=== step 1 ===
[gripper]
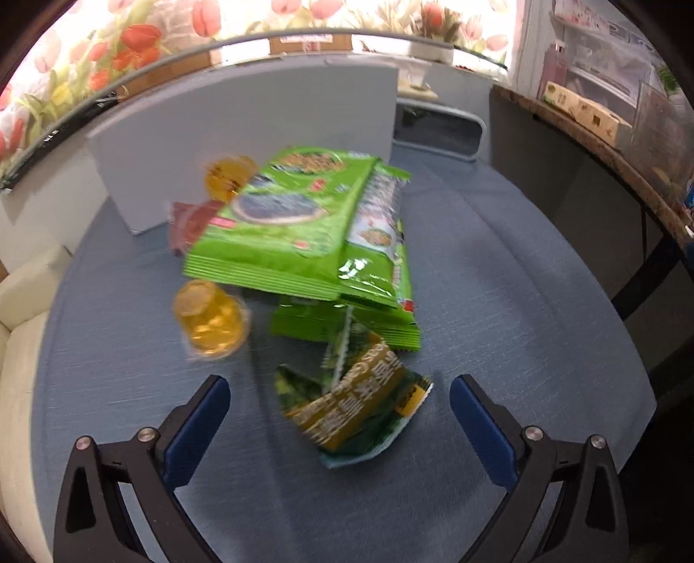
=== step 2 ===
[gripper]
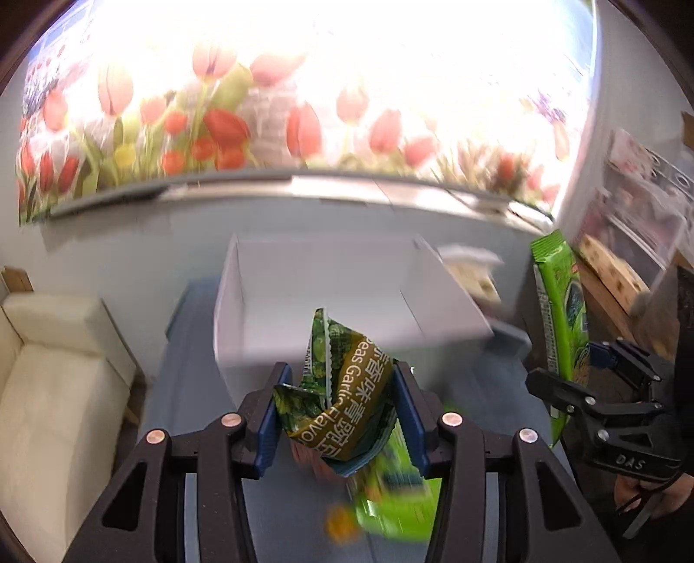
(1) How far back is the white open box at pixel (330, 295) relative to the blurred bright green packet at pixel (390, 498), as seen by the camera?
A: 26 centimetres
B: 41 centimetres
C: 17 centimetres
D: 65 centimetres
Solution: A
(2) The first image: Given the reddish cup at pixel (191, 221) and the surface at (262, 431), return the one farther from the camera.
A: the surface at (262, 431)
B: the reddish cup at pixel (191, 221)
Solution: B
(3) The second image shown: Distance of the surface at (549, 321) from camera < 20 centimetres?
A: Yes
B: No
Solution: A
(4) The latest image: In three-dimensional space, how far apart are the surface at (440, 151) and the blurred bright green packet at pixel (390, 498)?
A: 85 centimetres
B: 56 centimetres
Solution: B
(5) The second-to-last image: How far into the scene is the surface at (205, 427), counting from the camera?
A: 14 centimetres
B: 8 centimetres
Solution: B
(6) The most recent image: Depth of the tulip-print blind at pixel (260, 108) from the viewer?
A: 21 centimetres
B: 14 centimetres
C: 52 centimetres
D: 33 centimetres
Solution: D
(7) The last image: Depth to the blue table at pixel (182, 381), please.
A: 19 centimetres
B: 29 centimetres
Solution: B
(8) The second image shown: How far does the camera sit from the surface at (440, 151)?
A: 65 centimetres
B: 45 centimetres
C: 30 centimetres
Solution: B
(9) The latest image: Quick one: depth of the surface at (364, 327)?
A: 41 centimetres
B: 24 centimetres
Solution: A
